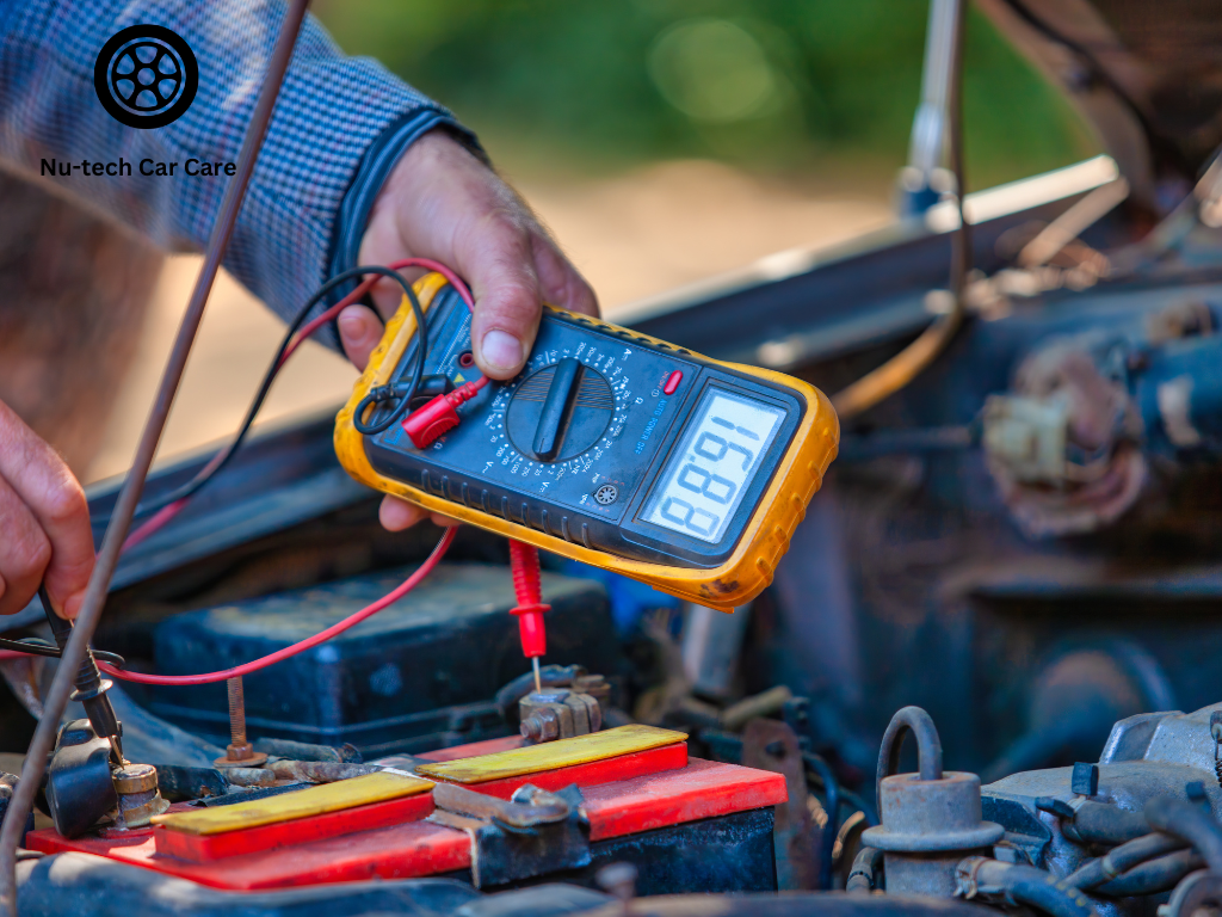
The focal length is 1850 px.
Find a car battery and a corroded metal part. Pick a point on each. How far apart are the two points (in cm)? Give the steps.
Car battery: at (485, 823), depth ~ 64.6 cm
Corroded metal part: at (925, 814), depth ~ 65.8 cm
Difference across the image ~ 15.6 cm
Depth difference = 65.8 - 64.6 = 1.2 cm
Straight-line distance = sqrt(difference across the image**2 + depth difference**2) = sqrt(15.6**2 + 1.2**2) = 15.6 cm
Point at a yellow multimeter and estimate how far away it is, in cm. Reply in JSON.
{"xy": [606, 450], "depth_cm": 77.1}
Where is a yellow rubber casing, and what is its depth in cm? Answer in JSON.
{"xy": [665, 578], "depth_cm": 73.0}
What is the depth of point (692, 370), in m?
0.78
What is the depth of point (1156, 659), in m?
1.06
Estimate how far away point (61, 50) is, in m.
0.98
